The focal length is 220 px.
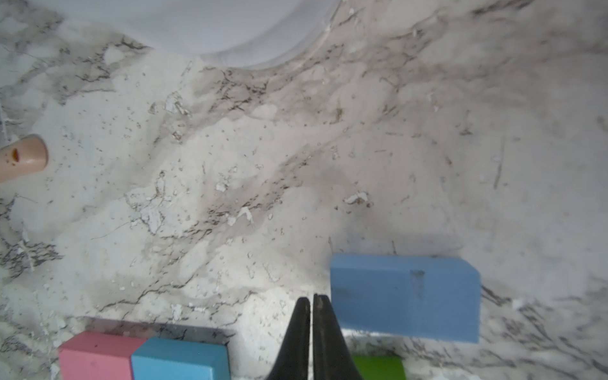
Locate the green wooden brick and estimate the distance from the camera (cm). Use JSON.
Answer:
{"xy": [379, 366], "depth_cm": 10.7}

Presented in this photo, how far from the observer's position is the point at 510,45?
8.7 centimetres

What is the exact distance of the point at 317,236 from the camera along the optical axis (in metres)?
0.113

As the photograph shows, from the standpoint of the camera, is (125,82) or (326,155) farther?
(125,82)

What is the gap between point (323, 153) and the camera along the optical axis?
0.108m

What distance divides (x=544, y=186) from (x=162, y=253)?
0.200 m

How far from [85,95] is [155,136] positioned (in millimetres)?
58

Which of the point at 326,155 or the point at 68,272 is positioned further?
the point at 68,272

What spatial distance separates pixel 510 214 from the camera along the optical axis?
0.304 ft

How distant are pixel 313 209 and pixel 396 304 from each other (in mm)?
54

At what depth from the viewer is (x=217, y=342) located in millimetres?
135

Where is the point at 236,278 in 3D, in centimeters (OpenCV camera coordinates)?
(-4.0, 4.8, 12.7)

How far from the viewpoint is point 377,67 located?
99 millimetres

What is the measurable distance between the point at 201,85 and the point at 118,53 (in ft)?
0.195

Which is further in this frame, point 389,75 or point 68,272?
point 68,272

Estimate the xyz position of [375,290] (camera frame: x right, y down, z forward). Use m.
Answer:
(0.031, 0.041, 0.094)

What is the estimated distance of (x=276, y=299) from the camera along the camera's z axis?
12.3 centimetres

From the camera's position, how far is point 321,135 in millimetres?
108
